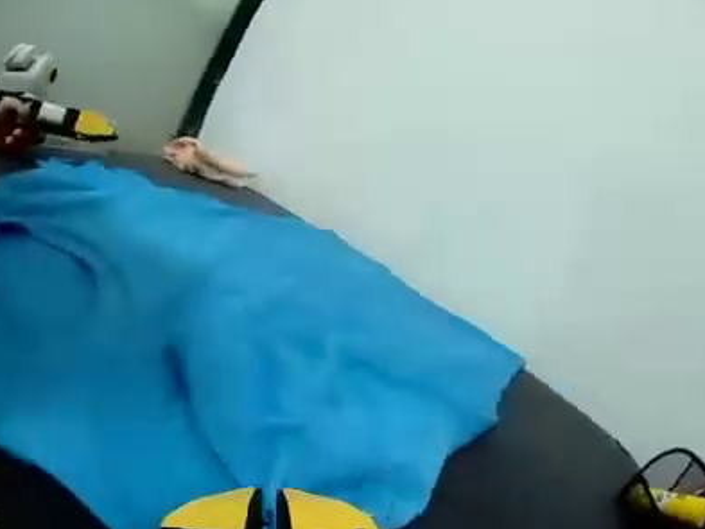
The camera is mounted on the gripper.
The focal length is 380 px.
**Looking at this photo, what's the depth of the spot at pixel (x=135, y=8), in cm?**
Around 73.4 centimeters.

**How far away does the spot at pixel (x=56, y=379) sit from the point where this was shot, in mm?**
Around 114 millimeters.

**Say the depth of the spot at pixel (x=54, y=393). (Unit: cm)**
Around 10.8 centimeters.

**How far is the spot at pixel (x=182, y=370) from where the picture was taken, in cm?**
Around 16.6 centimeters.

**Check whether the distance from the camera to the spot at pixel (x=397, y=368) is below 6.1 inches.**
No.

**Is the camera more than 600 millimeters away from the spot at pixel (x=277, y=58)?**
Yes.

